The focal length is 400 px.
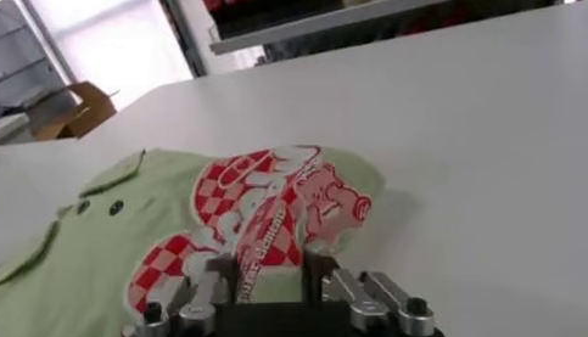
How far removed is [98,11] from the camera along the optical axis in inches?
90.60

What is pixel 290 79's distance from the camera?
52.2 centimetres

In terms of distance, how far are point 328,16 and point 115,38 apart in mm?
1803

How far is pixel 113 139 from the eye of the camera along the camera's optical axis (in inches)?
22.77

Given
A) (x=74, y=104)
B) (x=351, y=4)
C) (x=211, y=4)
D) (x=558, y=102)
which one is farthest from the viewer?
(x=74, y=104)

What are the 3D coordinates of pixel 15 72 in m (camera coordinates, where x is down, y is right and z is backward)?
(-0.637, -1.843, -2.527)

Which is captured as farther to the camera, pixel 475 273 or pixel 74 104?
pixel 74 104

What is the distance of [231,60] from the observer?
2.06 meters

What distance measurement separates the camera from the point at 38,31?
8.486ft

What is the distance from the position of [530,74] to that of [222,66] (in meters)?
1.93

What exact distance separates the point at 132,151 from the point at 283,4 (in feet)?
2.53

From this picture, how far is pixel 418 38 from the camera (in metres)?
0.49

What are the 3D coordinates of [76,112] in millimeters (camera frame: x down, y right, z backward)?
(-375, -1460, -2593)

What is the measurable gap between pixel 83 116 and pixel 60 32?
22.53 inches

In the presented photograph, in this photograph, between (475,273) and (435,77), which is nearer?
(475,273)

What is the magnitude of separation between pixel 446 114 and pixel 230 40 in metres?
1.01

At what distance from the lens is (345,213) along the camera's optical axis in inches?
9.72

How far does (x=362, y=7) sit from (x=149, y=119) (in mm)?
639

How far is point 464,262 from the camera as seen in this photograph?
8.20 inches

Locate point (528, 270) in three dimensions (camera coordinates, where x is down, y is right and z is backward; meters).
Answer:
(0.047, 0.108, -0.193)

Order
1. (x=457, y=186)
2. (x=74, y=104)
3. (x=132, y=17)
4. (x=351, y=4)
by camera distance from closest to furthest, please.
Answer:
(x=457, y=186) → (x=351, y=4) → (x=132, y=17) → (x=74, y=104)

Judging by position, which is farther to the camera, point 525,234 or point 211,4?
point 211,4

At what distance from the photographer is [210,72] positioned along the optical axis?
217.5 cm
